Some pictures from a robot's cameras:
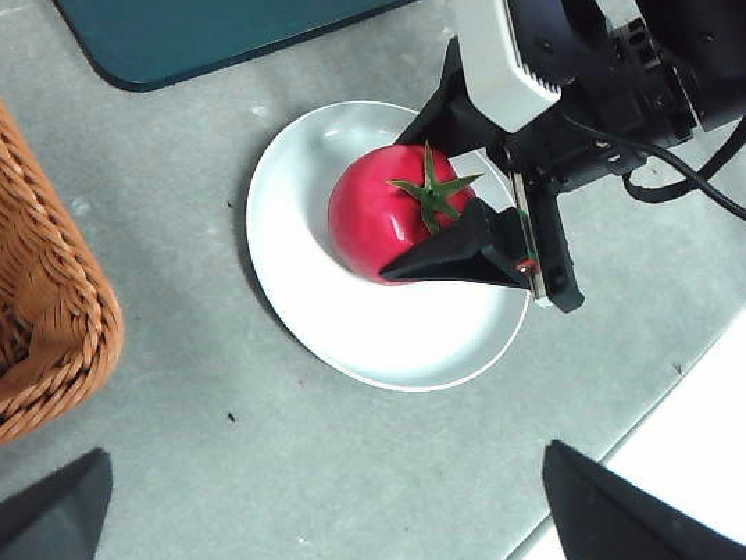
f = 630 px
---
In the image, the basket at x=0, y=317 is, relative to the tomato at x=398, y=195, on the left.
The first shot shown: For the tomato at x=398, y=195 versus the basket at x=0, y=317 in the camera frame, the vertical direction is up.
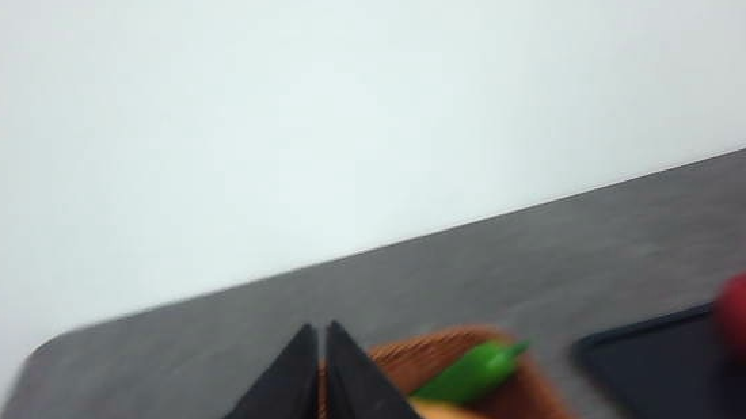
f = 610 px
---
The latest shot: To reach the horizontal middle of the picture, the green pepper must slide left.
